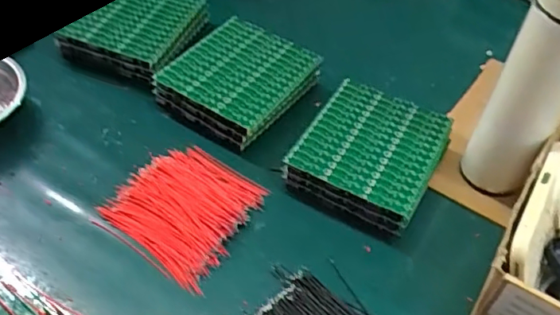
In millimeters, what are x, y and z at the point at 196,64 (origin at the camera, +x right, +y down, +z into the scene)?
(-90, -100, 590)

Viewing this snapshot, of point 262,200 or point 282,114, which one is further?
point 282,114

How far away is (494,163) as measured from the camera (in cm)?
52.3

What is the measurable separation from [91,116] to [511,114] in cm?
40.9

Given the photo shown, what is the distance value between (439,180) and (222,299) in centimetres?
25.2

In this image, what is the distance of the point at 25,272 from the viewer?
0.444 m

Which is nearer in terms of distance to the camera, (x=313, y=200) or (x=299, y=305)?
(x=299, y=305)

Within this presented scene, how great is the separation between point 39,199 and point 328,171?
263mm

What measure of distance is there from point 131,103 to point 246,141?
5.55 inches

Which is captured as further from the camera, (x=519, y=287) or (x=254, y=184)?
(x=254, y=184)

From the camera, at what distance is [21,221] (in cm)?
47.5

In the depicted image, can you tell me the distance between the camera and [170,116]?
23.11 inches

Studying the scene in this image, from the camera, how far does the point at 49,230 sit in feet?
1.549

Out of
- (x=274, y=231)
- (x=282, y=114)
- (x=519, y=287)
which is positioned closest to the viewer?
(x=519, y=287)

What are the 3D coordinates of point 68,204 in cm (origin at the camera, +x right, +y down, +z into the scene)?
(-19.0, 4.3, 49.3)

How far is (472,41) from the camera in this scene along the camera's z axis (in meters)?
0.962

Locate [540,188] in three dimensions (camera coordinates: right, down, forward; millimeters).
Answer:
(211, 25, 445)

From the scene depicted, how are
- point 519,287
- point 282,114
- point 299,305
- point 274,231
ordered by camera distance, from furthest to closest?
point 282,114, point 274,231, point 299,305, point 519,287

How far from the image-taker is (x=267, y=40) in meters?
0.622

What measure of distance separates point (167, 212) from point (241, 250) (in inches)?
2.86

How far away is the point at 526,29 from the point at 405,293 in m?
0.240

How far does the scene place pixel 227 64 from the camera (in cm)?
59.2

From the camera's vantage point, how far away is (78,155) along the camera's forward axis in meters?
0.533
